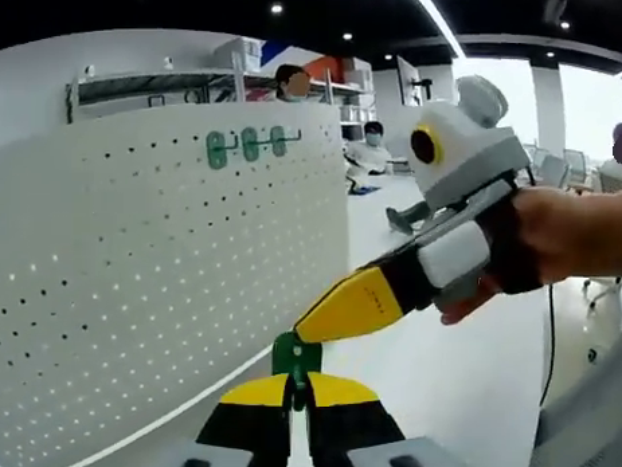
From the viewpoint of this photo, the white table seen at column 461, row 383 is 0.31 meters away.
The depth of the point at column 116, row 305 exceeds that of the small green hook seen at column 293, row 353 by 0.11 meters.
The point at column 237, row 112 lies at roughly 0.32 meters from the camera.
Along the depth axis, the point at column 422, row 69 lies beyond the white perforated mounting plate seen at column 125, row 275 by 4.57 meters.
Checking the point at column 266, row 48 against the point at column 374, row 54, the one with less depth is the point at column 266, row 48.
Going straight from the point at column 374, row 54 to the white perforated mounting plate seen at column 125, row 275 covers 5.53 meters.
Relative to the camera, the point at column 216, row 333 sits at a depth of 0.34 meters.
